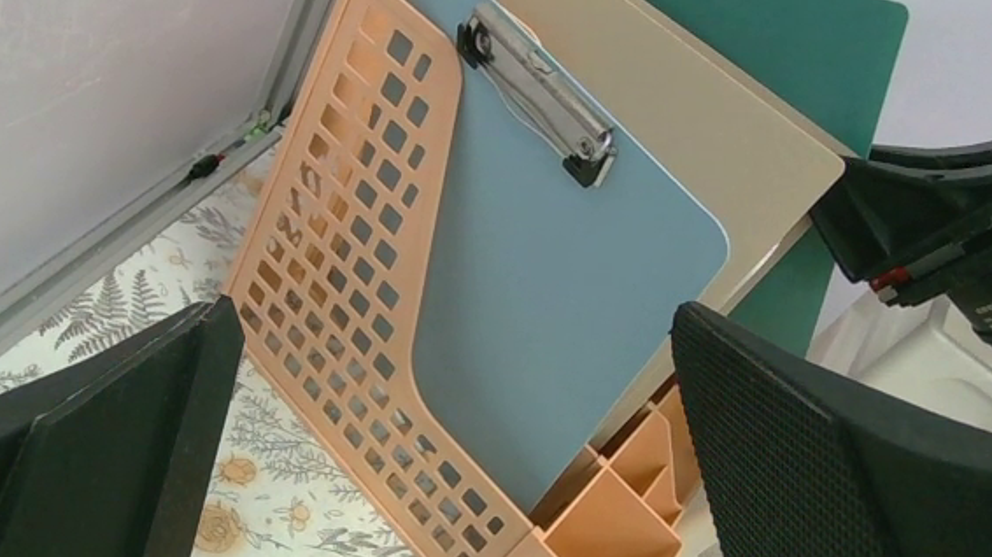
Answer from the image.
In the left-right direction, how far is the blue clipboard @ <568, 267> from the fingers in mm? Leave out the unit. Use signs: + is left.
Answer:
-50
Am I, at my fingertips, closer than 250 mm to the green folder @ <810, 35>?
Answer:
no
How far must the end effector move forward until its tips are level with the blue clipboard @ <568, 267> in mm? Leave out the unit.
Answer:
116
